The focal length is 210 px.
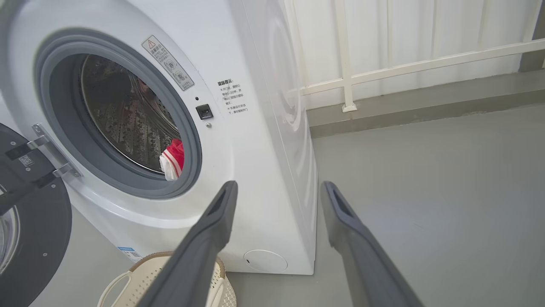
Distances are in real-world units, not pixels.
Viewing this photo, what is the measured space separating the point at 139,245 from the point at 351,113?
3.314ft

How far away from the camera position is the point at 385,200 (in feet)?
2.11

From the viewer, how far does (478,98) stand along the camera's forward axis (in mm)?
831

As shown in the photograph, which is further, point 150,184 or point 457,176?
point 457,176

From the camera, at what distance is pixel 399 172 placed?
28.53 inches

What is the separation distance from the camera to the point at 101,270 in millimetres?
718

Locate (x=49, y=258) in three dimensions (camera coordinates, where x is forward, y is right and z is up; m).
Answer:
(0.421, -0.482, -0.229)

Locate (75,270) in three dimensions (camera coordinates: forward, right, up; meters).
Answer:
(0.745, -0.744, -0.445)

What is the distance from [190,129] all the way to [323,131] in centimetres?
80.1

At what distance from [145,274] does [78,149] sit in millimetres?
355

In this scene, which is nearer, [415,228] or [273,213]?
[273,213]

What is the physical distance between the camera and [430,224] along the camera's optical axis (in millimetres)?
535

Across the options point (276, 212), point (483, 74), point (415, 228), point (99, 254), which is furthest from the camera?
point (483, 74)

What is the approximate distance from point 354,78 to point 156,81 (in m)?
0.91

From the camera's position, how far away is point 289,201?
37.2 cm

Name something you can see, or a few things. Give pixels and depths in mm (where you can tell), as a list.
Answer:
- washing machine door (34, 238)
- white railing (408, 68): 933 mm
- pale panelled wall (425, 26): 857 mm

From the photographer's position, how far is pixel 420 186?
64.7cm

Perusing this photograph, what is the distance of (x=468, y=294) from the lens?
1.280ft
